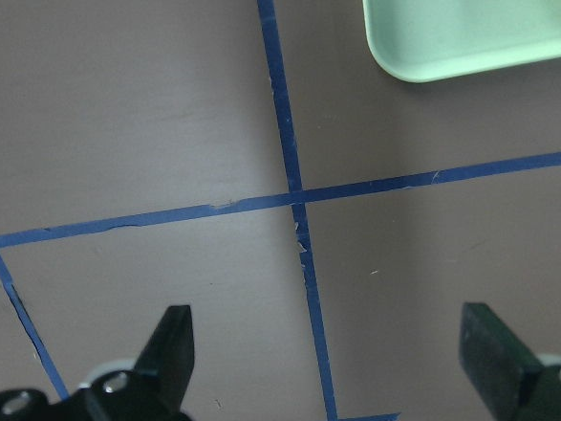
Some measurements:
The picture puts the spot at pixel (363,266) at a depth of 14 inches.
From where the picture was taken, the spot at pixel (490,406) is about 5 inches away.
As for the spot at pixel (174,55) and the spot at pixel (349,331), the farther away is the spot at pixel (349,331).
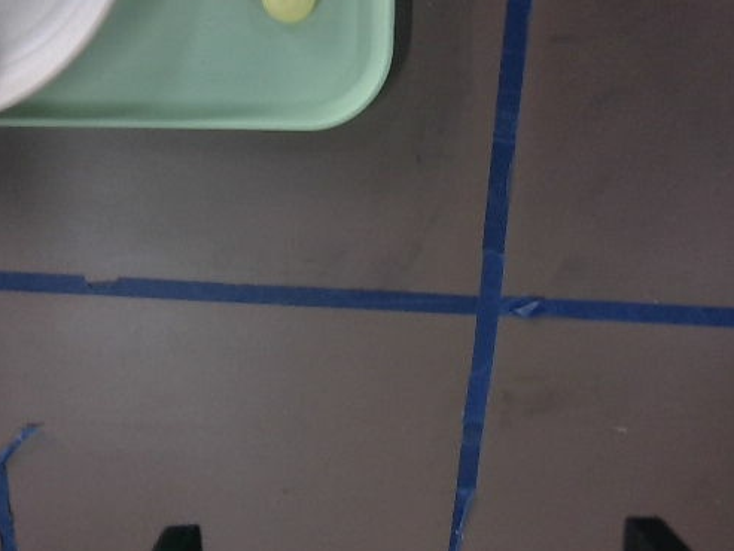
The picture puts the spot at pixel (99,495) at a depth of 14 inches.
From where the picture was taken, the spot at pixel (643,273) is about 12 inches away.
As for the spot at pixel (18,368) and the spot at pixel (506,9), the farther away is the spot at pixel (18,368).
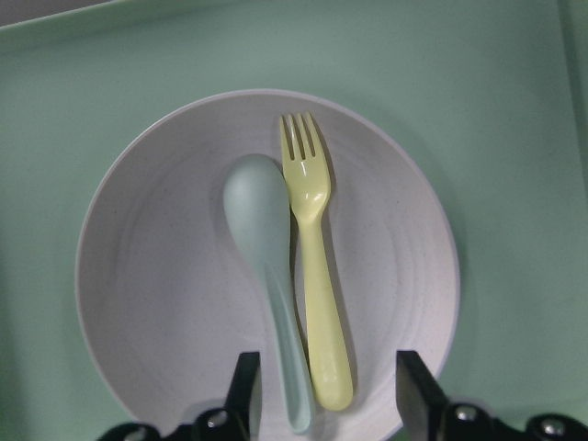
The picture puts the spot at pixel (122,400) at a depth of 9 inches.
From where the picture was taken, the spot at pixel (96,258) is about 9 inches away.
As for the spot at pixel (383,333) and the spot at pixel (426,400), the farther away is the spot at pixel (383,333).
